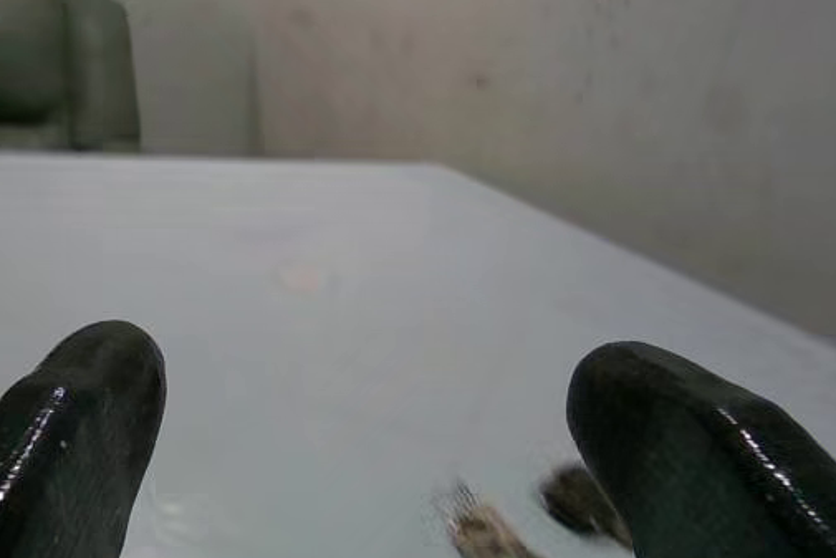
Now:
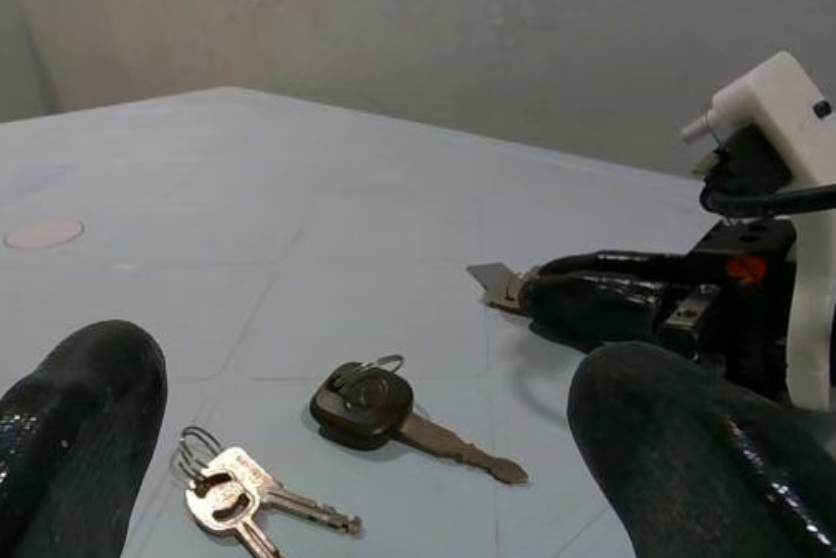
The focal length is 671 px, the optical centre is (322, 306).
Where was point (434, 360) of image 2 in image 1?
hidden
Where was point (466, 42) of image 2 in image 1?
[672, 176]
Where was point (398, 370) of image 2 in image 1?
hidden
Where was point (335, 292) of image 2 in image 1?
[550, 395]
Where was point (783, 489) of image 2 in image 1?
on the gripper
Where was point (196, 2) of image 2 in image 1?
[420, 80]
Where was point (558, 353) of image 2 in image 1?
hidden
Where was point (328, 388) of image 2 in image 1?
[559, 479]
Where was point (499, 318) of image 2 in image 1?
hidden
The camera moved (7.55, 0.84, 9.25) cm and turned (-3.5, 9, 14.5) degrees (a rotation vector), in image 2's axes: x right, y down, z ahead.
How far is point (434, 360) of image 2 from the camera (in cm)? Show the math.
Same point in image 1: hidden, so can't triangulate
Depth by eye: about 28.7 cm
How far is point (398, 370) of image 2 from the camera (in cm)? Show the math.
Same point in image 1: hidden, so can't triangulate
Depth by eye: about 28.1 cm
